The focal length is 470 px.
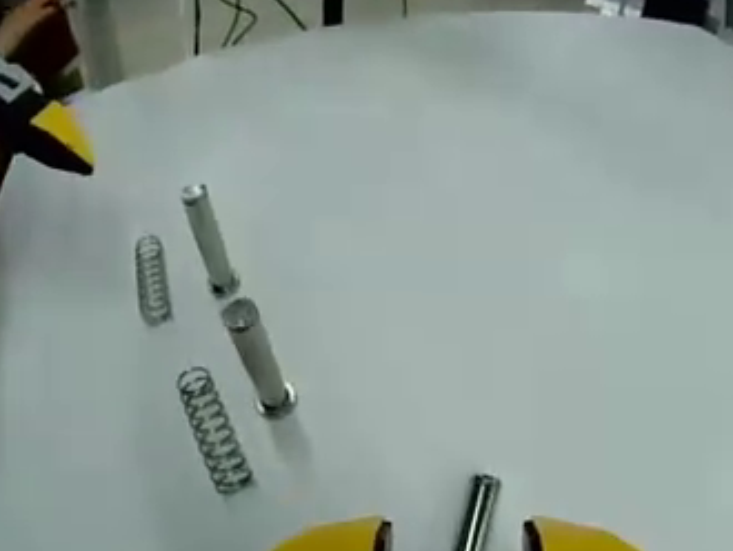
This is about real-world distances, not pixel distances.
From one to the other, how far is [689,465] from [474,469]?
0.094 metres

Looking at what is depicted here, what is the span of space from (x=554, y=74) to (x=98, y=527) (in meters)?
0.505

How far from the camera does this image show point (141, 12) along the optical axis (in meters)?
3.019

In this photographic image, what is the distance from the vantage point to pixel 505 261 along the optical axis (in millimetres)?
234

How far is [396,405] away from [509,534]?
2.63 inches

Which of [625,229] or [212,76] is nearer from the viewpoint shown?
[625,229]

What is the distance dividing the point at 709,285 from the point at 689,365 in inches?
2.68

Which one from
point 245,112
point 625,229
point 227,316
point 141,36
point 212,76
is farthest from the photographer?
point 141,36

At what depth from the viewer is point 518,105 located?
36.6cm

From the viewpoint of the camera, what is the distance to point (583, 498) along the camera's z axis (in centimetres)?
14.7

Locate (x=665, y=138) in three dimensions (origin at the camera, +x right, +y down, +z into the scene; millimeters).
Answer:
(255, -128, 341)

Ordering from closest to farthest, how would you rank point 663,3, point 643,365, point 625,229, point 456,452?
point 456,452 → point 643,365 → point 625,229 → point 663,3

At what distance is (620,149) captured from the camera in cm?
32.1

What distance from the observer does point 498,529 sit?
0.466 ft

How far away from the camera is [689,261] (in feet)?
0.769

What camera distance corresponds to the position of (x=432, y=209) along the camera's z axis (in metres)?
0.266

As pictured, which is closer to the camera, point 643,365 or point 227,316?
point 227,316

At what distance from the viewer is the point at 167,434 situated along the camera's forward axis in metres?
0.175

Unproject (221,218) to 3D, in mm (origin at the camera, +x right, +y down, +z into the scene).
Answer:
(-86, -34, 268)

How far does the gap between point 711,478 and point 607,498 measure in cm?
5.3

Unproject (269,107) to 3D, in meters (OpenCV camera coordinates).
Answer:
(-0.082, -0.138, 0.368)

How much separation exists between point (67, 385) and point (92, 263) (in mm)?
85

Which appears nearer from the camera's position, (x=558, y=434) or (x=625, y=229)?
(x=558, y=434)
